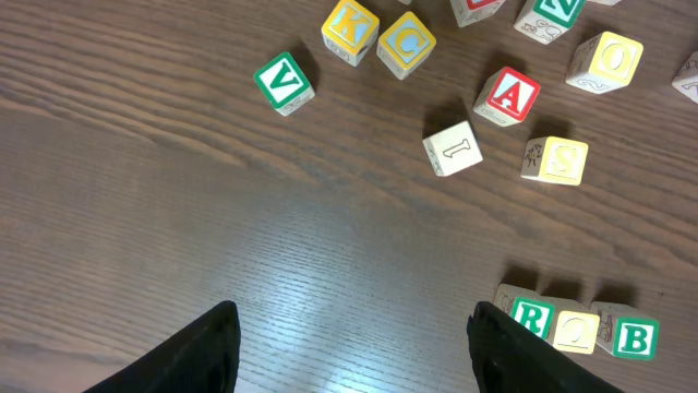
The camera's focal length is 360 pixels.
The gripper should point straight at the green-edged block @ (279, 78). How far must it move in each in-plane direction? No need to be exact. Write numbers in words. Five centimetres to the left / four centimetres up
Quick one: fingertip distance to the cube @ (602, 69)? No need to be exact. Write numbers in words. Twenty-six centimetres
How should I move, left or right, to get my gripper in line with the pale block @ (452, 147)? Right
